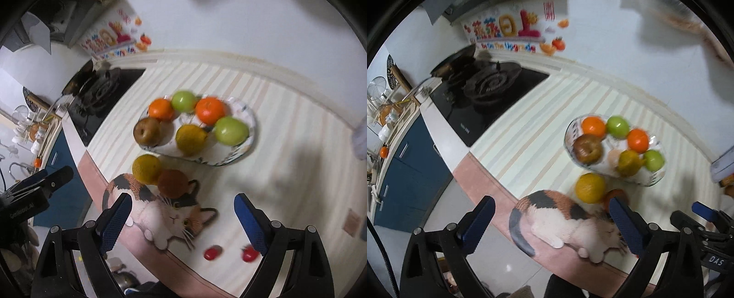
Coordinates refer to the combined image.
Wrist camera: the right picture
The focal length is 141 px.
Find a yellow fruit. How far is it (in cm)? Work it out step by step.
Location: (590, 188)
Edge pixels: (590, 172), (590, 204)
Span in the image = 204 - 172 = 32 px
Real span: about 6.0 cm
Distance from the camera = focal length * real span / span in the image = 141 * 6.0 / 32 = 26.4 cm
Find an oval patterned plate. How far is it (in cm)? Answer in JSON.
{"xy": [570, 137], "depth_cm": 33.6}
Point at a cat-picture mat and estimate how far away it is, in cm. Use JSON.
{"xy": [562, 220], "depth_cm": 27.6}
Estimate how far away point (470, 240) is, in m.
0.063
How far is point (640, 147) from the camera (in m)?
0.282
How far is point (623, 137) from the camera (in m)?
0.306
